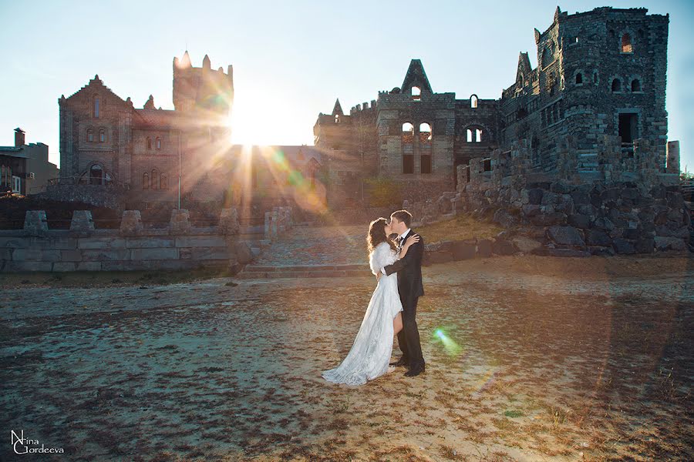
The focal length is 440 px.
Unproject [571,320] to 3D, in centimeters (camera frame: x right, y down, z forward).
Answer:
(417, 167, 814)

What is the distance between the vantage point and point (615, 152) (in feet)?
60.2

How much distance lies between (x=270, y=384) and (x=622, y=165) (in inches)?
768

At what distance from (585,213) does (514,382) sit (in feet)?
48.5

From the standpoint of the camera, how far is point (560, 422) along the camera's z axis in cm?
395

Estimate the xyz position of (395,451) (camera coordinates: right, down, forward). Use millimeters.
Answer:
(388, 1750, 3463)

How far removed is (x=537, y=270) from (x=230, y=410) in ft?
42.0

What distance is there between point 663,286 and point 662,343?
6.27 metres

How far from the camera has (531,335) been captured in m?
7.17

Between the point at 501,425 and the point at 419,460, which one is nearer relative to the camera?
the point at 419,460

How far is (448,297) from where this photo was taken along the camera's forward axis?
1079 centimetres

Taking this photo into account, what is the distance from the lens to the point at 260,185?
45.0 m

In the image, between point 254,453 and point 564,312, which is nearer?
point 254,453

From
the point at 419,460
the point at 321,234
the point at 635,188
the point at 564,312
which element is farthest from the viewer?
the point at 321,234

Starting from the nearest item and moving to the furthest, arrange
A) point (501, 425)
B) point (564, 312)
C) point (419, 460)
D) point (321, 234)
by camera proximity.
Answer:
point (419, 460), point (501, 425), point (564, 312), point (321, 234)

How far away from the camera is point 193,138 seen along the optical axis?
4781 centimetres

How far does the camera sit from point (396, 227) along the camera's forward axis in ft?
18.6

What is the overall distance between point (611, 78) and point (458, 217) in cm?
1608

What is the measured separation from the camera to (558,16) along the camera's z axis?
28141mm

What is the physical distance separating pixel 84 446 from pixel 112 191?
41.4 m

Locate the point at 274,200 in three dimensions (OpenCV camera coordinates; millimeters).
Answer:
(-6721, -2809, 40312)

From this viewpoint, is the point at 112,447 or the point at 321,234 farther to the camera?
the point at 321,234

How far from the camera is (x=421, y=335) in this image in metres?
7.31
